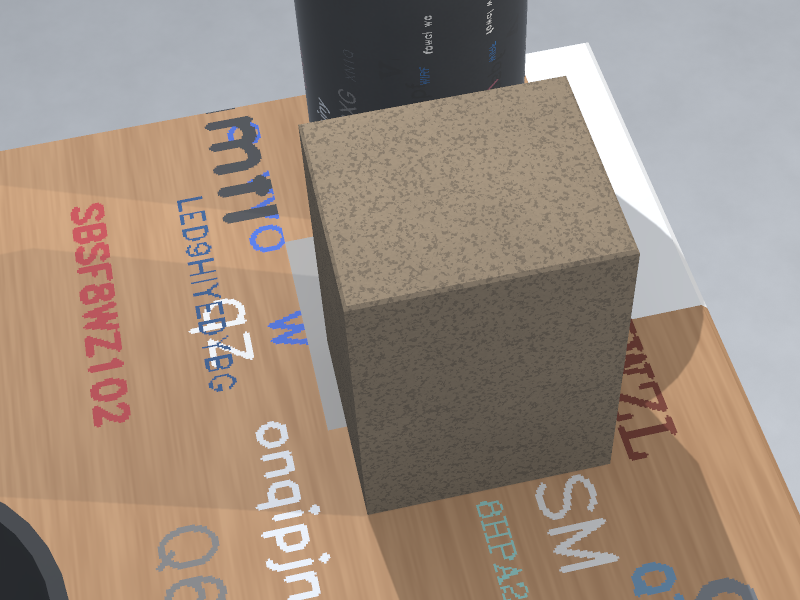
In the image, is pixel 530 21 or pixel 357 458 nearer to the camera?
pixel 357 458

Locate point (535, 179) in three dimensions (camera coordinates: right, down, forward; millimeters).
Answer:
(31, -28, 333)

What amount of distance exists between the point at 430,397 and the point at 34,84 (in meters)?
1.283

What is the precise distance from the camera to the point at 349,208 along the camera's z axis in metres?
0.330

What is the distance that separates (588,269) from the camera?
1.049 feet

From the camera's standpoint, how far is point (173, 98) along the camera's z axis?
151.9cm

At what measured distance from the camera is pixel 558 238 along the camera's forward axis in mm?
322

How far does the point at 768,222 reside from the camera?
1384mm

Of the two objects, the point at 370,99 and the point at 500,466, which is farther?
the point at 370,99

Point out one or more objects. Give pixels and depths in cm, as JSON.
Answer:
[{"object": "box", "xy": [470, 289], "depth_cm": 31.6}]

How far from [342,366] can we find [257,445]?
5.0cm

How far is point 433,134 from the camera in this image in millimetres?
343

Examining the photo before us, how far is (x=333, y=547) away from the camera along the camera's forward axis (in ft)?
1.241

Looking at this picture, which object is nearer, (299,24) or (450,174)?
(450,174)

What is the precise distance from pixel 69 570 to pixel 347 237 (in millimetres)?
124

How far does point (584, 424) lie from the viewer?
37.1 centimetres

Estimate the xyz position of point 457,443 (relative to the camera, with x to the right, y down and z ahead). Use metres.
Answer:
(0.014, 0.036, 0.365)

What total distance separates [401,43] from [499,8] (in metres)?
0.028
